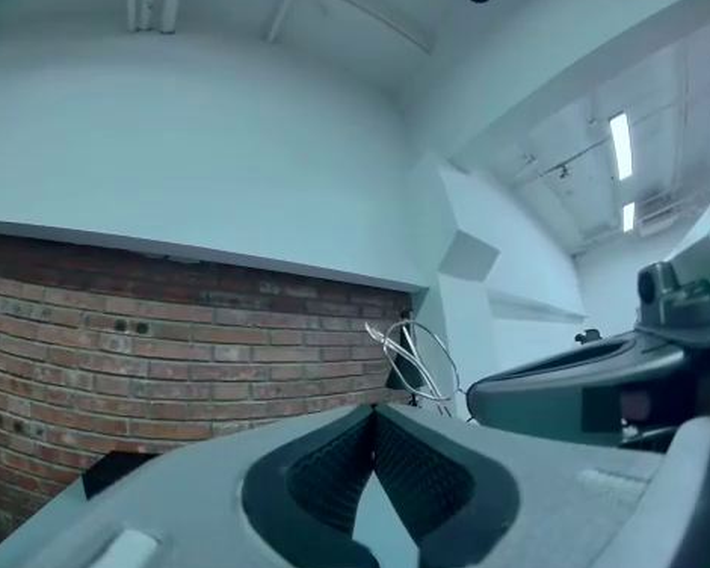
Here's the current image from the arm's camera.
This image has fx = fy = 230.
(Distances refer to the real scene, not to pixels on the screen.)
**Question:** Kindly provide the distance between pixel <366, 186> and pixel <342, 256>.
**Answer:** 0.4 metres or so.

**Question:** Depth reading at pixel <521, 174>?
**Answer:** Depth: 2.3 metres.

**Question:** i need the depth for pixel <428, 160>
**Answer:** It's 1.1 metres away.

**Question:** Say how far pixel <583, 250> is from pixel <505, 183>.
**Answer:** Roughly 3.8 metres.

